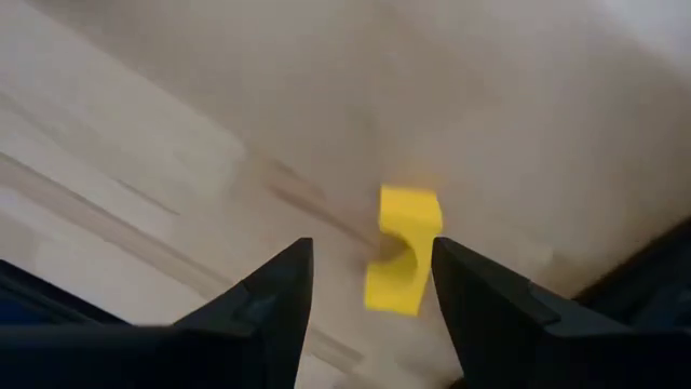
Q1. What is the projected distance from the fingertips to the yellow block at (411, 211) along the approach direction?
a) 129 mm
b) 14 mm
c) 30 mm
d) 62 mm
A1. d)

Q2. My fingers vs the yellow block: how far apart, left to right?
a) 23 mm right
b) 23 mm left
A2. a)

